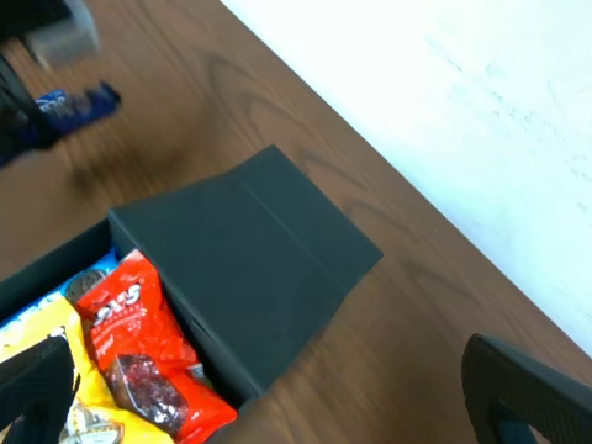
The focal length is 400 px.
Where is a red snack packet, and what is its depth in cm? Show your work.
Position in the image: (146, 357)
Edges: (107, 381), (183, 338)
Apparent span = sqrt((183 - 107)^2 + (381 - 338)^2) = 87 px
Physical span: about 6.5 cm
Distance = focal length * physical span / apparent span = 400 * 6.5 / 87 = 29.9 cm
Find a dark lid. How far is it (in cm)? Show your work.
Position in the image: (260, 254)
Edges: (186, 188), (324, 326)
Apparent span = sqrt((324 - 186)^2 + (326 - 188)^2) = 195 px
Physical span: about 19.6 cm
Distance = focal length * physical span / apparent span = 400 * 19.6 / 195 = 40.2 cm
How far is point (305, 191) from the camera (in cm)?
50.4
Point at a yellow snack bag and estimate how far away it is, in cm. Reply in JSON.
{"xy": [99, 424], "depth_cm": 27.8}
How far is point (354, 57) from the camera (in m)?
0.545
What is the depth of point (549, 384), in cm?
6.8
